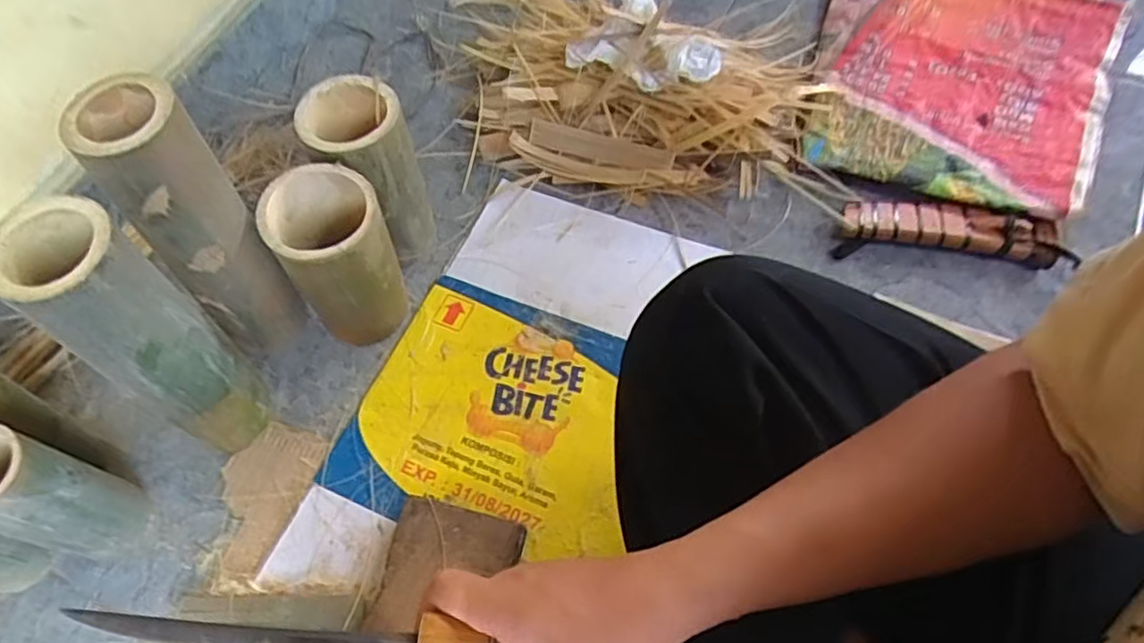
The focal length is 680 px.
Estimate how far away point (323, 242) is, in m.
0.593
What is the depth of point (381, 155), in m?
0.642
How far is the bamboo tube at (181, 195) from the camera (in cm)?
58.6
